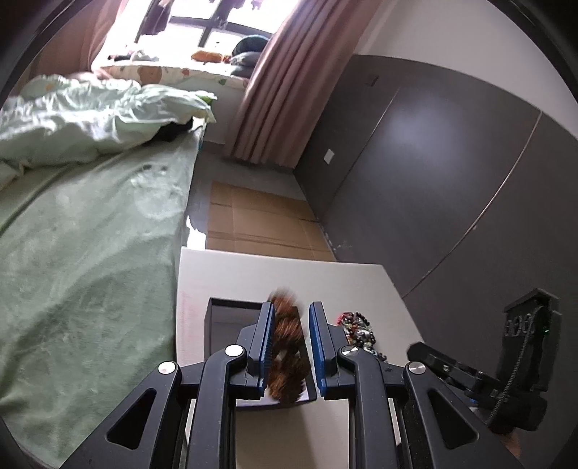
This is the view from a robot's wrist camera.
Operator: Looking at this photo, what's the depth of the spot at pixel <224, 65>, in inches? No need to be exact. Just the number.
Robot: 54
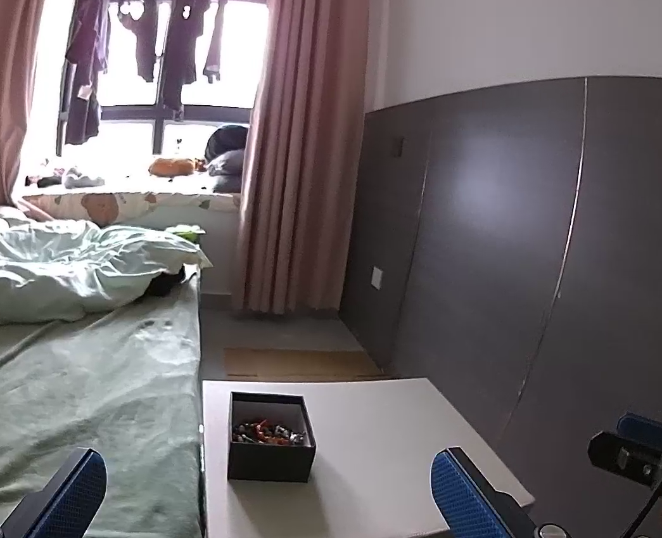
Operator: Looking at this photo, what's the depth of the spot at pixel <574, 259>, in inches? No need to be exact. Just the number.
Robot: 31
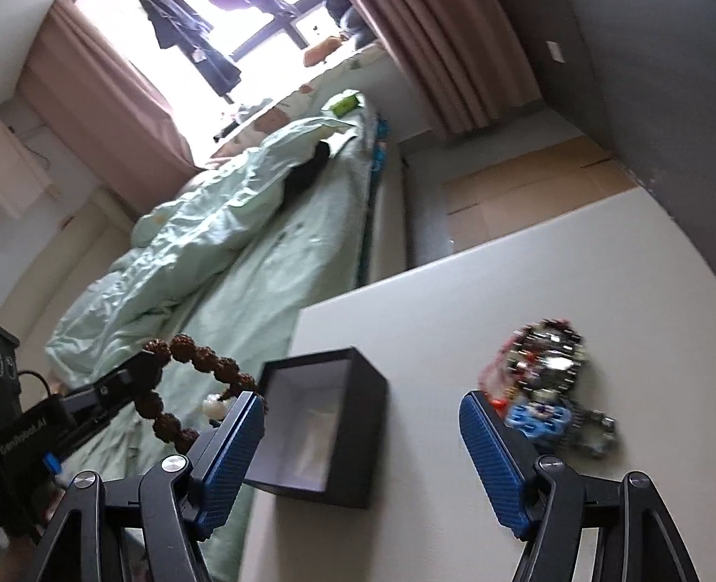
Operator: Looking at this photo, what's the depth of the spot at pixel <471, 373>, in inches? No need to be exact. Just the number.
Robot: 10
